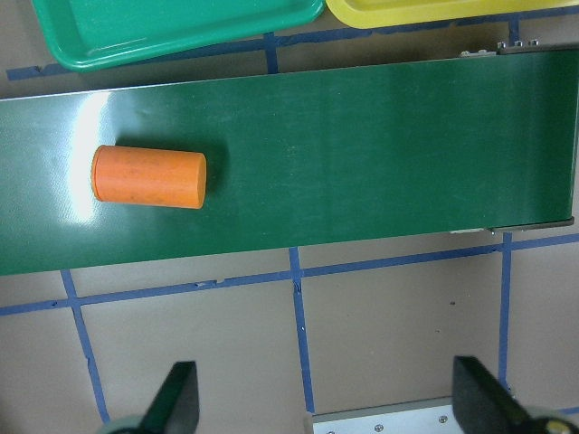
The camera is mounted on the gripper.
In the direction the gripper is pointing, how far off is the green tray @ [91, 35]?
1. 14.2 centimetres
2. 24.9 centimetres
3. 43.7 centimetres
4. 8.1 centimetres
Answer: 2
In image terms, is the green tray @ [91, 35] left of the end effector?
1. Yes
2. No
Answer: 1
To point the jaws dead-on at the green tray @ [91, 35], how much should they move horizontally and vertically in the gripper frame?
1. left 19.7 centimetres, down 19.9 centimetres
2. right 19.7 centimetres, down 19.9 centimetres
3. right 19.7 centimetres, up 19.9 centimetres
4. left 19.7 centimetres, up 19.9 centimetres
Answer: 4
